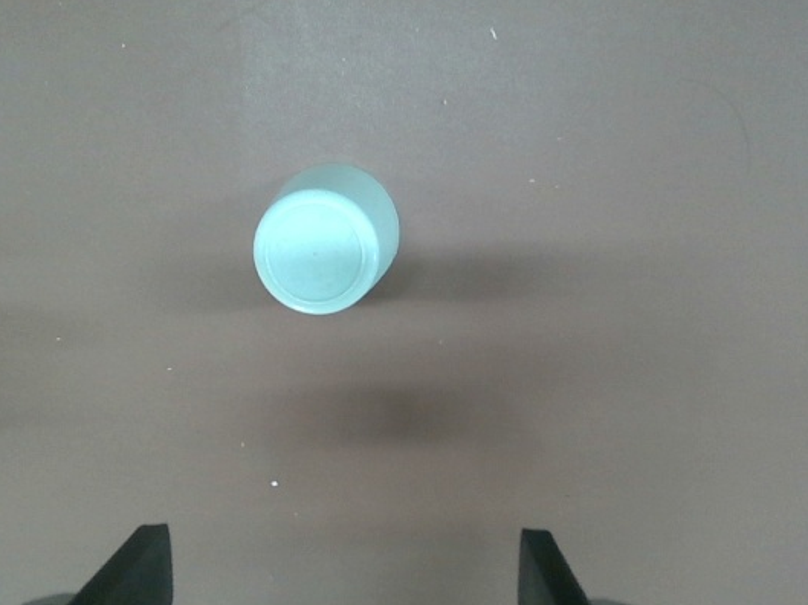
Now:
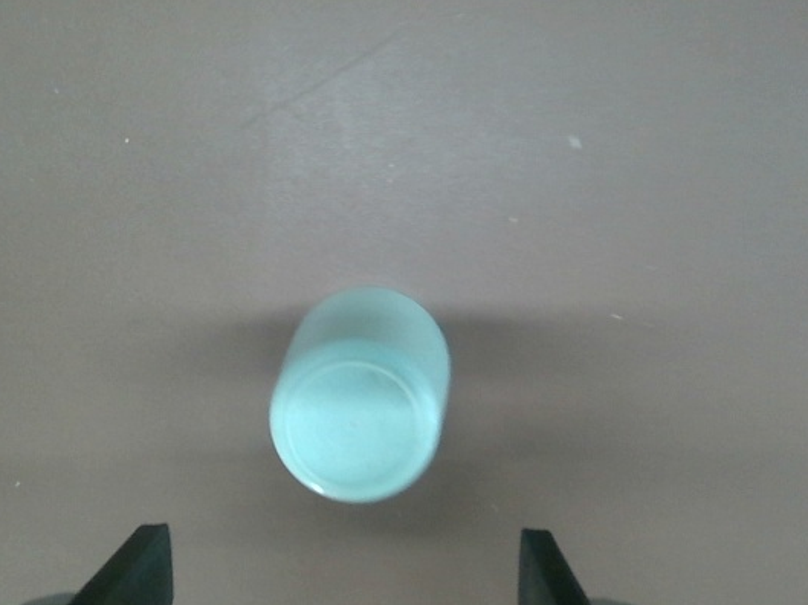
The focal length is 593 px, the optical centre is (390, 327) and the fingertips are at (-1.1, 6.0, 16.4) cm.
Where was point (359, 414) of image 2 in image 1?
[320, 247]
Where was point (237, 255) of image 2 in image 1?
[222, 141]
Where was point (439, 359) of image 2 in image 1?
[384, 211]
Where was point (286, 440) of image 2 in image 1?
[266, 267]
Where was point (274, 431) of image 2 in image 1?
[256, 260]
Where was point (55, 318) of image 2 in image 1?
[75, 200]
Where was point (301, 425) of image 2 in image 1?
[277, 255]
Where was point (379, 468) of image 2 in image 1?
[337, 288]
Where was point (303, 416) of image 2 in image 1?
[278, 249]
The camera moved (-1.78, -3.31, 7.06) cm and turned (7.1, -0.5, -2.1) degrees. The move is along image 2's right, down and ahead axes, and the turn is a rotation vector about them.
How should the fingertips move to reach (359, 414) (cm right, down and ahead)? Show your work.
Same point in image 1: (320, 247)
Lens distortion: small
With the camera's turn undone = (320, 247) rotated by (-7.1, 0.5, 2.1) degrees = (327, 319)
Disparity in y = 319 - 414 = -95 px
Pixels from centre = 319 - 327 = -8 px
Depth = (focal length * move down - pixels from centre * move ahead) / disparity = (593 * (-3.31) - (-8) * 7.06) / (-95) = (-1962.83 - (-56.48)) / (-95) = -1906.35 / (-95) = 20.1 cm
Right of the camera = (x - centre x) * depth / focal length = (359 - 390) * 20.1 / 593 = -1.1 cm
Down from the camera = (y - centre y) * depth / focal length = (414 - 327) * 20.1 / 593 = 2.9 cm
Offset = (right, down, depth) - fingertips = (-1.1, 2.9, 20.1) - (-1.1, 6.0, 16.4) = (0.0, -3.1, 3.7) cm
Between the fingers? no
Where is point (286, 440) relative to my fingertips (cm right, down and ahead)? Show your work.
Same point in image 1: (266, 267)
Lens distortion: small
With the camera's turn undone = (266, 267) rotated by (-7.1, 0.5, 2.1) degrees = (273, 336)
Disparity in y = 336 - 440 = -104 px
Pixels from centre = 336 - 327 = 9 px
Depth = (focal length * move down - pixels from centre * move ahead) / disparity = (593 * (-3.31) - 9 * 7.06) / (-104) = (-1962.83 - 63.54) / (-104) = -2026.37 / (-104) = 19.5 cm
Right of the camera = (x - centre x) * depth / focal length = (286 - 390) * 19.5 / 593 = -3.4 cm
Down from the camera = (y - centre y) * depth / focal length = (440 - 327) * 19.5 / 593 = 3.7 cm
Offset = (right, down, depth) - fingertips = (-3.4, 3.7, 19.5) - (-1.1, 6.0, 16.4) = (-2.3, -2.3, 3.1) cm
Between the fingers? no
